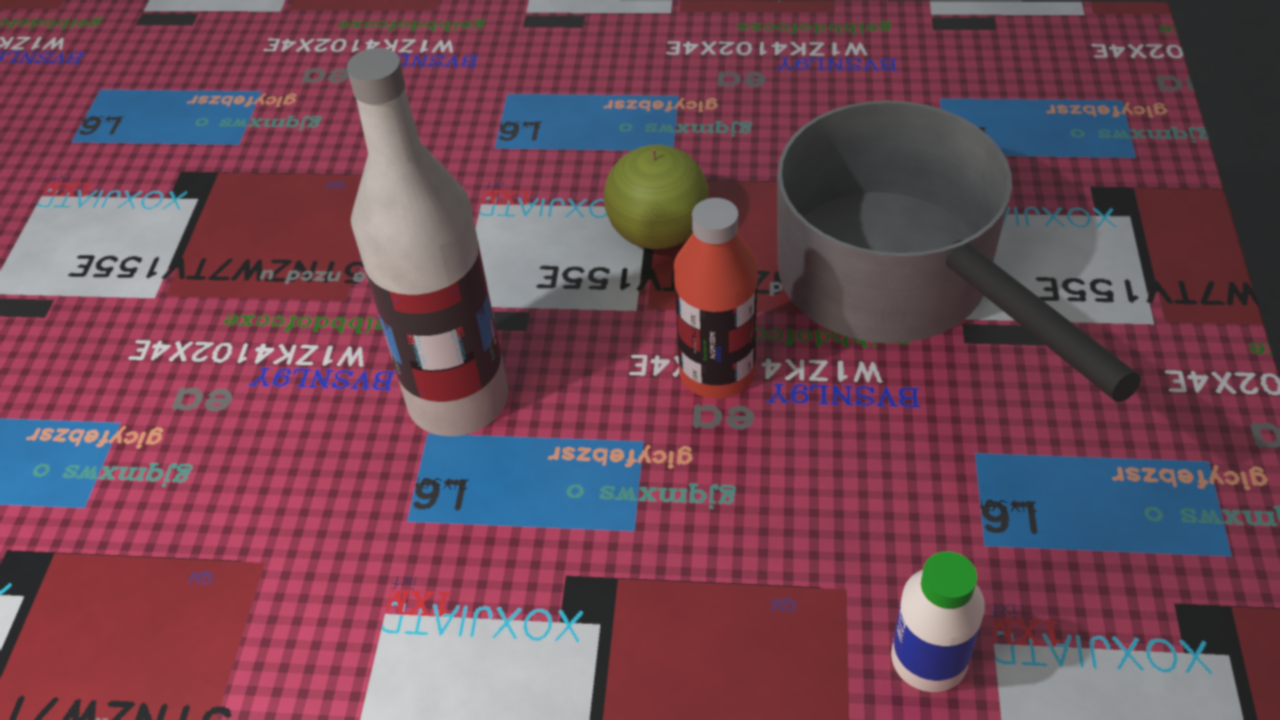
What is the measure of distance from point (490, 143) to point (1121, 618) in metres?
0.652

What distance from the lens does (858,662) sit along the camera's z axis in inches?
32.19

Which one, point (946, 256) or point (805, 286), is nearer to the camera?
point (946, 256)

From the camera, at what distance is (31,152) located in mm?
1184

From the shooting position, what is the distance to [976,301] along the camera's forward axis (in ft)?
3.262

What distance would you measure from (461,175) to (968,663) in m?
0.597

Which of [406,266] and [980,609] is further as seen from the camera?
[406,266]

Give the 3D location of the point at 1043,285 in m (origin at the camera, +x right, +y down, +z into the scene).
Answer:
(0.312, -0.058, 1.014)

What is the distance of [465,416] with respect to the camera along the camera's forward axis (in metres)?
0.935

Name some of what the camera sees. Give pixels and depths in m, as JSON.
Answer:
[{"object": "pot", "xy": [910, 206], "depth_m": 1.073}]

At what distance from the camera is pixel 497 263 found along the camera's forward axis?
3.482ft

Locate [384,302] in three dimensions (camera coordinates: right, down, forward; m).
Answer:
(-0.166, -0.037, 0.853)

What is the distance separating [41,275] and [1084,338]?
2.677 feet

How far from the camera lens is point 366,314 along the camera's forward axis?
1032 millimetres

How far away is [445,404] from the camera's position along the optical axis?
0.922 meters

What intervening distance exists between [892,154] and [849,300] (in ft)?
0.532

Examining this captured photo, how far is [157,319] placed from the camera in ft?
3.415

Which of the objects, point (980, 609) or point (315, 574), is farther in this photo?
point (315, 574)
